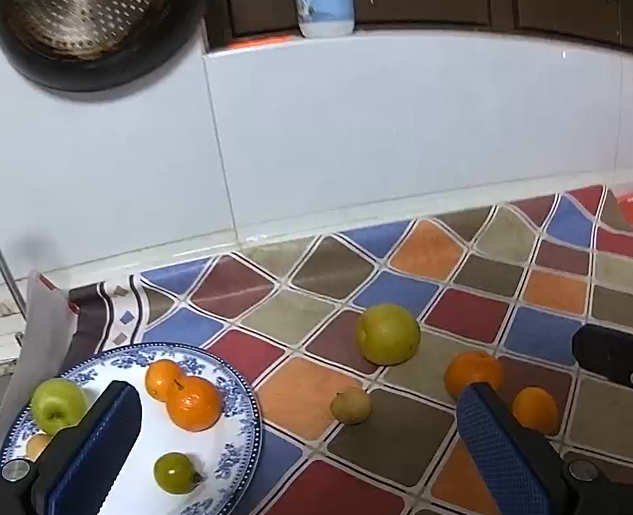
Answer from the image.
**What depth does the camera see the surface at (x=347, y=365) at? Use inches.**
About 12.9in

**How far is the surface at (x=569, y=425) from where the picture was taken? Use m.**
About 0.239m

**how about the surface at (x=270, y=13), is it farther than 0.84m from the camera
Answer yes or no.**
No

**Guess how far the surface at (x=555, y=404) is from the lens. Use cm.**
About 25.9cm

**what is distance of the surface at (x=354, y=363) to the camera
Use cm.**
About 32.9cm

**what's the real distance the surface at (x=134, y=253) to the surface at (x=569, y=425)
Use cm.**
About 44.6cm

